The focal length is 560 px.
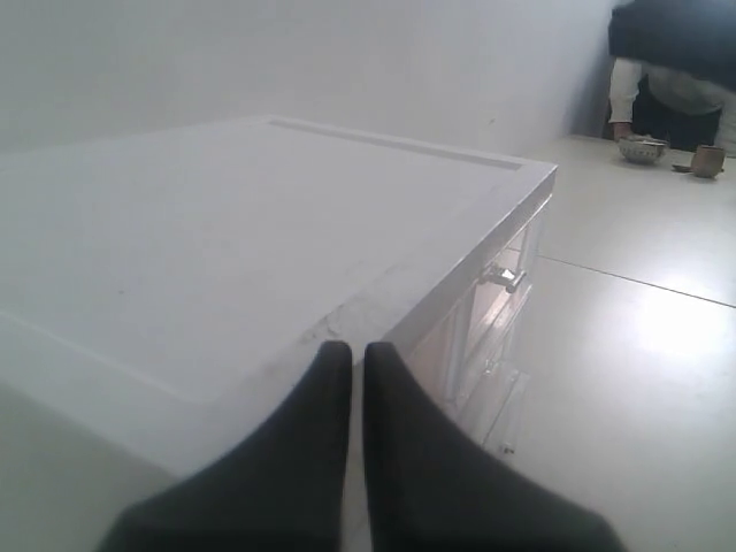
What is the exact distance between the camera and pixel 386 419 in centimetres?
8.4

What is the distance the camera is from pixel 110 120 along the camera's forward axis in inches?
15.73

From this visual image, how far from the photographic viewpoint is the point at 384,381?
0.317 feet

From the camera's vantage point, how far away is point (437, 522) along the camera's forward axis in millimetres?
54

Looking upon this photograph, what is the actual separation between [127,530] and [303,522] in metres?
0.02

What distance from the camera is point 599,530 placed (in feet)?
0.17

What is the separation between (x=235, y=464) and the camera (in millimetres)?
70

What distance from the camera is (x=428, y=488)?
64 mm

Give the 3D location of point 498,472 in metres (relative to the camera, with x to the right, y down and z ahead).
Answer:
(0.016, 0.027, 0.069)

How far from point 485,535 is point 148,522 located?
0.102 ft

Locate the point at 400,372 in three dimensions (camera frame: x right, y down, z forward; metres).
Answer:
(0.006, 0.022, 0.101)

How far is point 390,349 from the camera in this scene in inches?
4.42

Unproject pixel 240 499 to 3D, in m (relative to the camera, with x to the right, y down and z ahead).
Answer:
(-0.013, 0.026, 0.059)

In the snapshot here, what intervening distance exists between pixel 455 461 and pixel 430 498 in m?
0.01

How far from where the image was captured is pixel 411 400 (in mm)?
90
